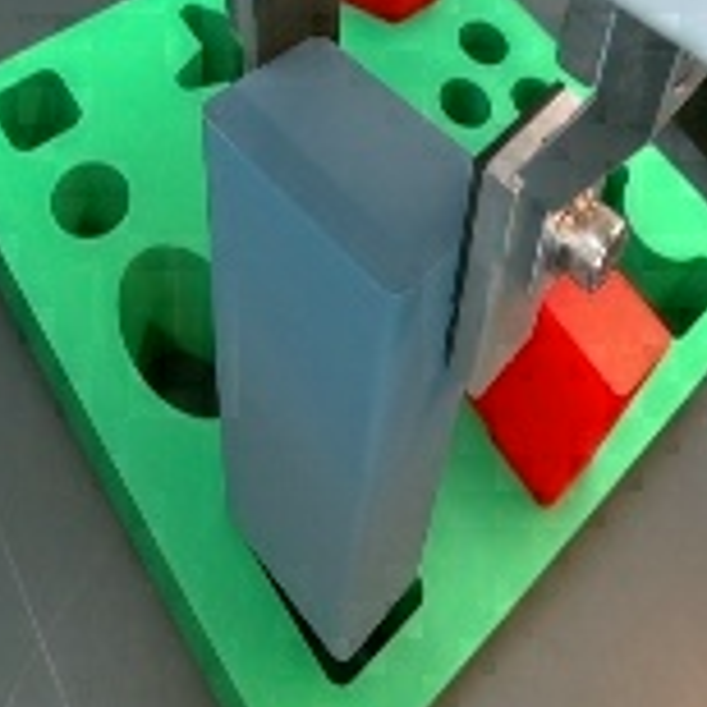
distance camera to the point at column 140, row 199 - 25.0 cm
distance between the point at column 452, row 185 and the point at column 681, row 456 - 21.8 cm
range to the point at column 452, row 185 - 12.2 cm
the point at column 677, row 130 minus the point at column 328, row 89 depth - 25.1 cm
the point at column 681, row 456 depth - 29.7 cm
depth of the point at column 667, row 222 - 28.2 cm
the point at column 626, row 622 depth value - 26.3 cm
